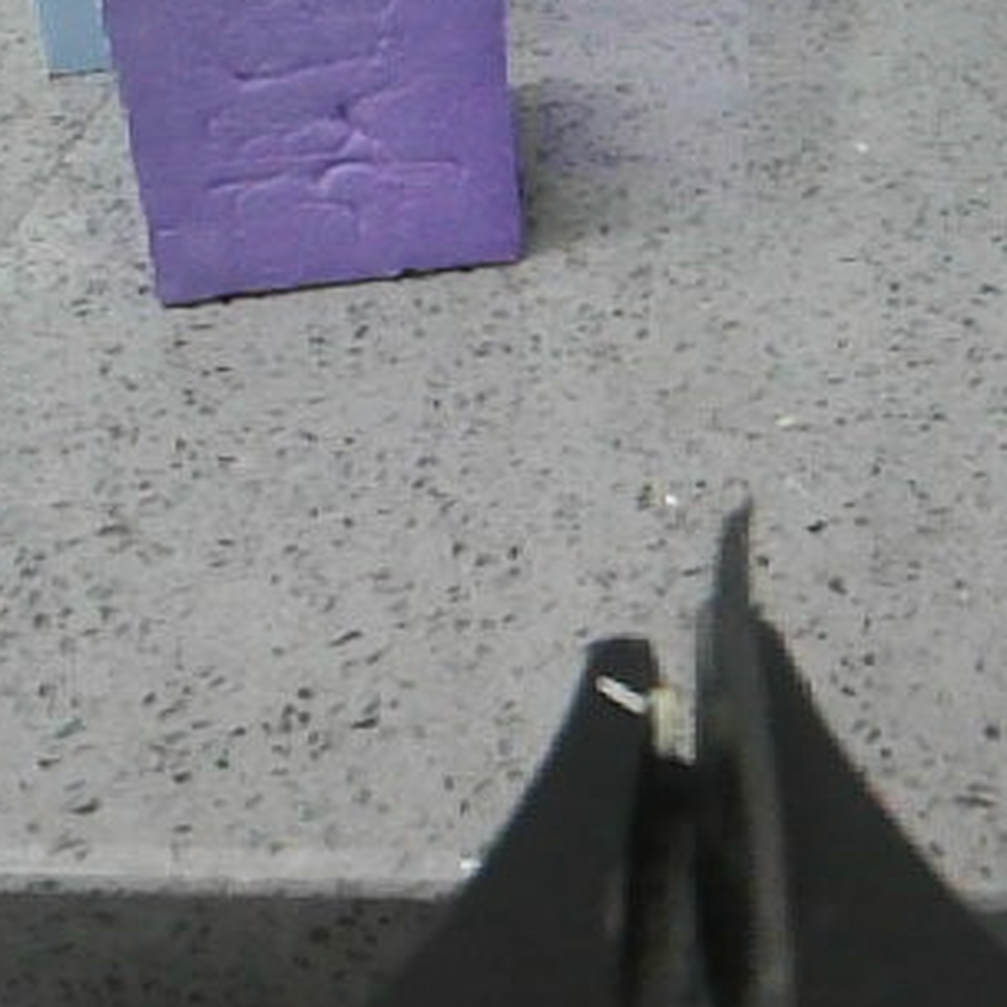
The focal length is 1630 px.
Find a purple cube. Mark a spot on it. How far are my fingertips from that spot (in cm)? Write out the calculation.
Where the fingertips would meet: at (700, 757), depth ≈ 11.7 cm
Purple cube: at (306, 8), depth ≈ 24.2 cm
Forward = object depth − fingertip depth = 24.2 − 11.7 = 12.5 cm
Right of the fingertips ≈ -5.5 cm
Down from the fingertips ≈ -7.7 cm
Distance = √(forward² + right² + down²) = √(12.5² + (-5.5)² + (-7.7)²) = 15.7 cm
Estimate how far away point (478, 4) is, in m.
0.248
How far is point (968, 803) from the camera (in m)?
0.180
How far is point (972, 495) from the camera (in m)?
0.222
